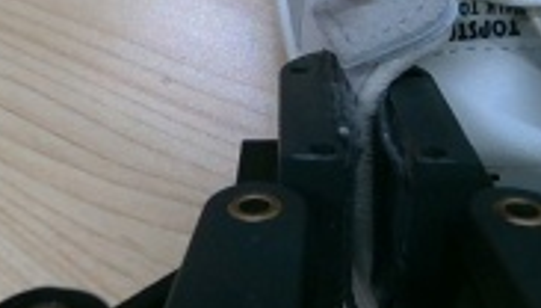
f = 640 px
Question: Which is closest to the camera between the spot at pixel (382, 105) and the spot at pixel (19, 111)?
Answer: the spot at pixel (382, 105)

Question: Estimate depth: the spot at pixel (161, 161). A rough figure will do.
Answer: 17cm

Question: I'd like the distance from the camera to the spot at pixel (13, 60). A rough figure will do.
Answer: 17cm

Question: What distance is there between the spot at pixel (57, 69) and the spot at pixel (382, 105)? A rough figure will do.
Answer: 11cm

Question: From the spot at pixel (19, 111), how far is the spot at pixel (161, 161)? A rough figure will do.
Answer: 4cm

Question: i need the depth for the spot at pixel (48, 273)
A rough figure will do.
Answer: 16cm

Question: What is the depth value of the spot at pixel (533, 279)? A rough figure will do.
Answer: 6cm

